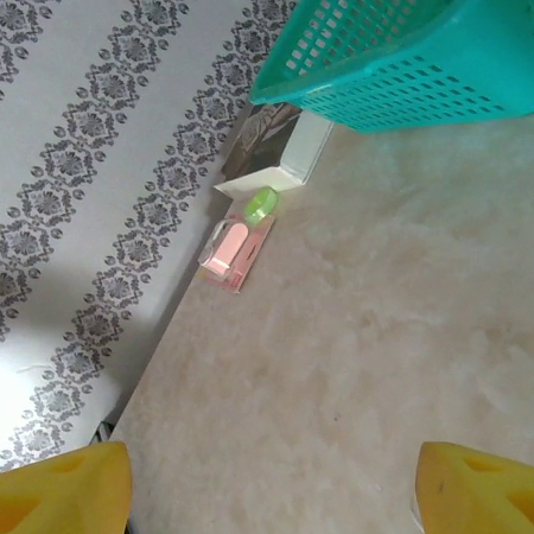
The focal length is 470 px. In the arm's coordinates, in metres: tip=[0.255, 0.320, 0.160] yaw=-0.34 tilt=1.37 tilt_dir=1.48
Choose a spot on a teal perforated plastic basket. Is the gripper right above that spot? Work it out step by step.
Teal perforated plastic basket: at (370, 64)
Where the gripper would land: right of the image
Gap right in the image ≈ 0.039 m (measured parallel to the ground, though from here the point appears left of the landing spot)
Gap up in the image ≈ 0.217 m
Image right, in the arm's axes = (cos(yaw), sin(yaw)) = (cos(-0.34), sin(-0.34)) = (0.943, -0.333)
Image up, in the arm's axes = (-sin(yaw), cos(yaw)) = (0.333, 0.943)
Move = gap right * image right + gap up * image up = 0.039 * (0.943, -0.333) + 0.217 * (0.333, 0.943) = (0.109, 0.192) m
Goal = tip + move = (0.255, 0.320) + (0.109, 0.192) = (0.364, 0.512) m
Length of the move = sqrt(0.109^2 + 0.192^2) = 0.221 m
Lined up (within 0.02 m)? 0.221 >= 0.02, so no
